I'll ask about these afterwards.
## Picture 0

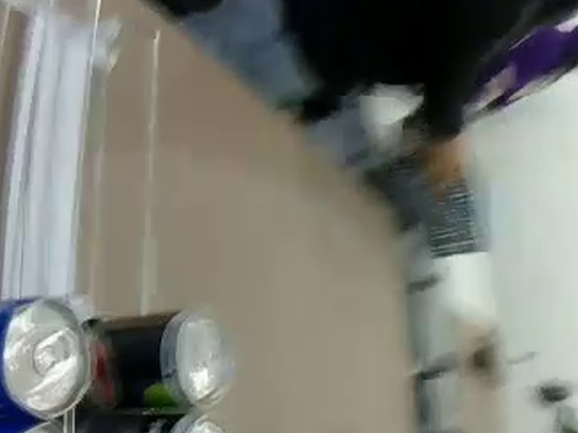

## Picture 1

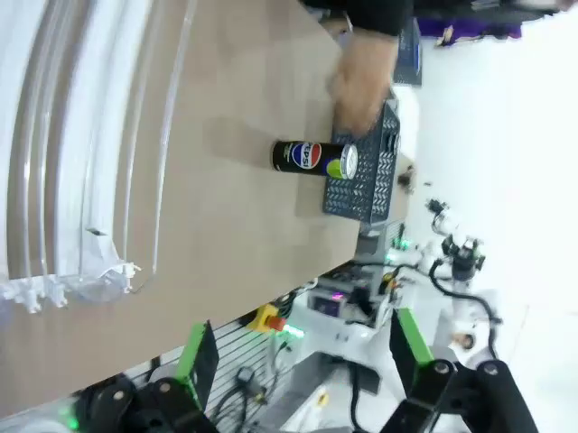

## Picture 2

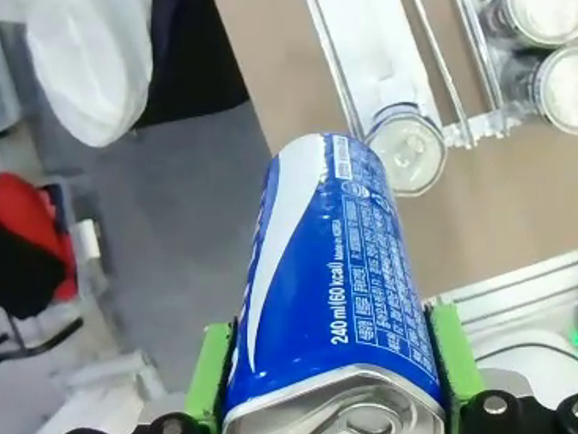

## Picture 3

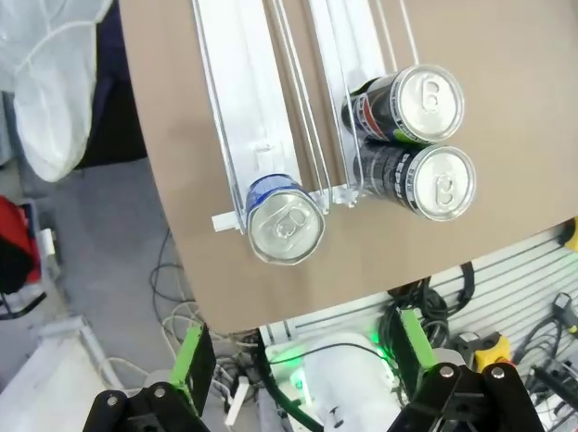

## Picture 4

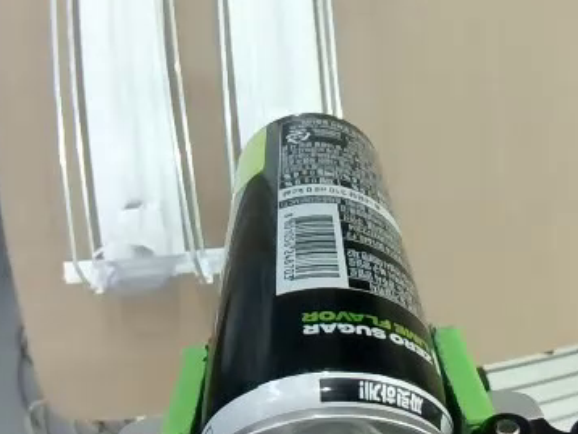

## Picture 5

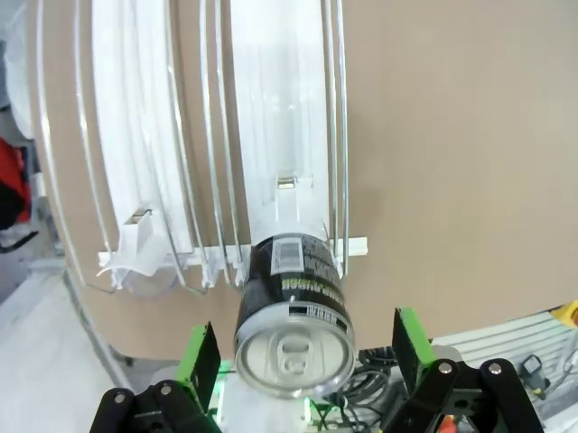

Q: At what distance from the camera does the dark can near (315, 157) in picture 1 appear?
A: 507 mm
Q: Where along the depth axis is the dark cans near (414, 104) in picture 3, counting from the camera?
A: 208 mm
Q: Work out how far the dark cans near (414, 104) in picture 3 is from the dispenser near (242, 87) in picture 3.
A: 183 mm
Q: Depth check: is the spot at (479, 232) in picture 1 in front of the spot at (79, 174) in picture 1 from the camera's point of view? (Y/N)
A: N
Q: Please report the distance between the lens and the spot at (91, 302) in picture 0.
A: 477 mm
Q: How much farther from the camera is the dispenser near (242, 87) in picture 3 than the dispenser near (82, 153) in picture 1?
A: 75 mm
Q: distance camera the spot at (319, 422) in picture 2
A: 114 mm
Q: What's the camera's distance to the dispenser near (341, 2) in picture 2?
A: 453 mm
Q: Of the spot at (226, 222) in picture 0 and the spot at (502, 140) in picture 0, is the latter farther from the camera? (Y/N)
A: Y
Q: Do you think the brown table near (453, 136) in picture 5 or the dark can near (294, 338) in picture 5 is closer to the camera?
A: The dark can
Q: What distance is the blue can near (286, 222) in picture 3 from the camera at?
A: 219 mm
